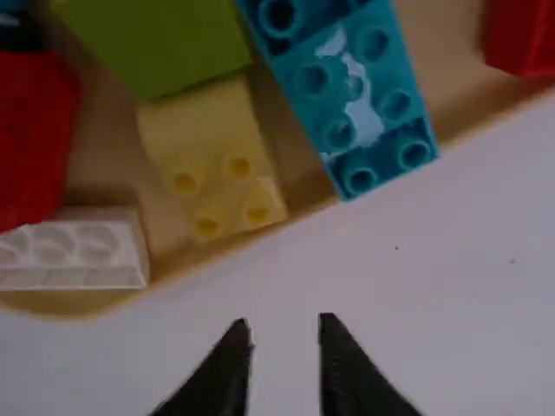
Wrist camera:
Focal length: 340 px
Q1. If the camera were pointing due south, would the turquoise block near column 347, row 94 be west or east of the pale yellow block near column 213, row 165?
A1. west

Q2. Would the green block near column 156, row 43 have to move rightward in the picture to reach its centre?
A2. yes

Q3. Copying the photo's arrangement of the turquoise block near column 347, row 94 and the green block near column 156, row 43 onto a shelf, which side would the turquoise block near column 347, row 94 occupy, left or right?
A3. right

